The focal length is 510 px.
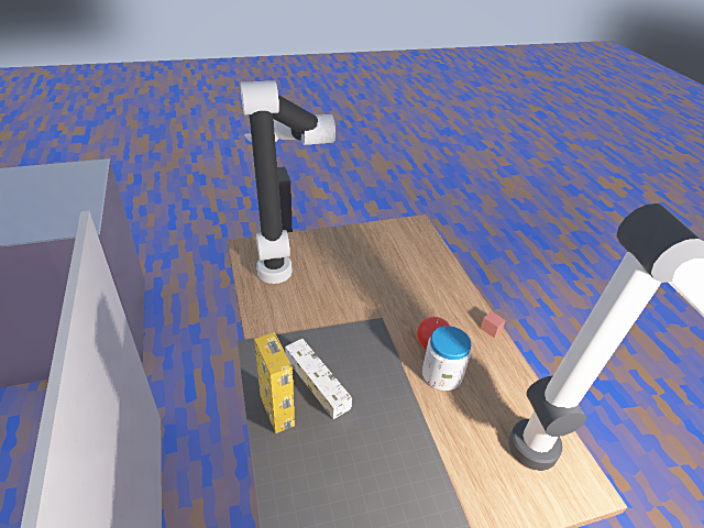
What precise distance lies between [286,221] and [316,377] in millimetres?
1537

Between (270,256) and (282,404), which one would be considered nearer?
(282,404)

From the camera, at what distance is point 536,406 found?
2.914 feet

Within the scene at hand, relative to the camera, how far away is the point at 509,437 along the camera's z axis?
38.85 inches

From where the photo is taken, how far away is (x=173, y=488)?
1677 millimetres

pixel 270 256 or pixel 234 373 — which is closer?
pixel 270 256

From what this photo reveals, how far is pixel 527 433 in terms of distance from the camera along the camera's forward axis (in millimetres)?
944

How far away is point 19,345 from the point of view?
1.833 metres

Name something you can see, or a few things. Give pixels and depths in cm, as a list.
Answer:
- jar [447,358]: 101.1 cm
- box [275,382]: 87.9 cm
- block [493,325]: 118.3 cm

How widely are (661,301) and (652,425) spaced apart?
784mm

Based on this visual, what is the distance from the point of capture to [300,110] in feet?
3.811

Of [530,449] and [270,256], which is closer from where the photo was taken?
[530,449]

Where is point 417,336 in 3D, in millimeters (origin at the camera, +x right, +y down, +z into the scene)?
(148, 163, 1147)

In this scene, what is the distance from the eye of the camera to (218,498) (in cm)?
165.9

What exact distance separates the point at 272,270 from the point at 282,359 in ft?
1.439

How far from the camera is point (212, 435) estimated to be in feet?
6.011

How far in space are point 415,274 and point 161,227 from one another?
185.8cm

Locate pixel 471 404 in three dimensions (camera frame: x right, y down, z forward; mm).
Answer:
(248, 292, 1056)
